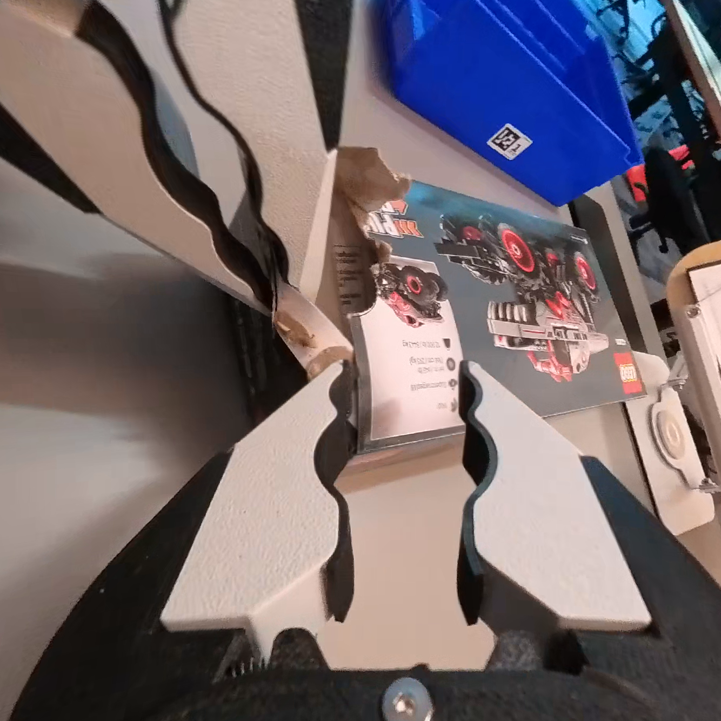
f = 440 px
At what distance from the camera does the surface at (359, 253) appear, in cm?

Approximately 18.9 cm.

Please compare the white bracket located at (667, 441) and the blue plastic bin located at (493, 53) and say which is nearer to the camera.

The blue plastic bin is the nearer one.

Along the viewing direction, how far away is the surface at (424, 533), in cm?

26.6 cm.

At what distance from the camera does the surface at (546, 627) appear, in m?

It's about 0.057 m away.

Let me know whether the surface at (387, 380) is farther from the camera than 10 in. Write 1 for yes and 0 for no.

0

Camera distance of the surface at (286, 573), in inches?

The depth is 2.6 in.

